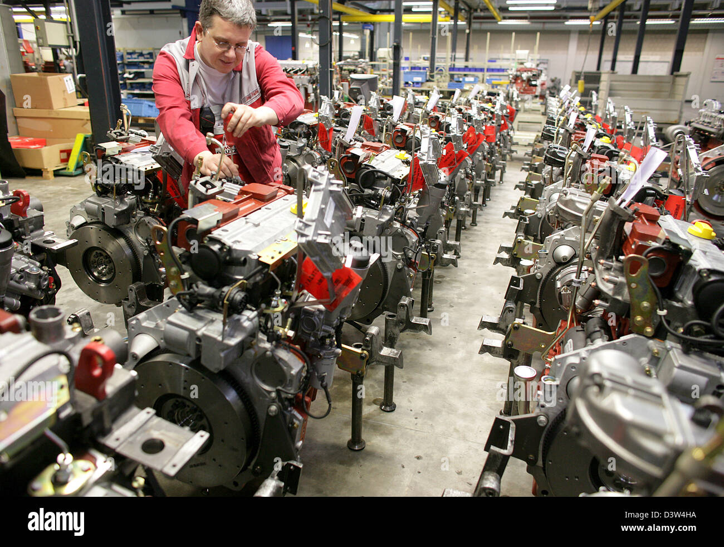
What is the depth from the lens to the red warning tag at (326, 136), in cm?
554.3
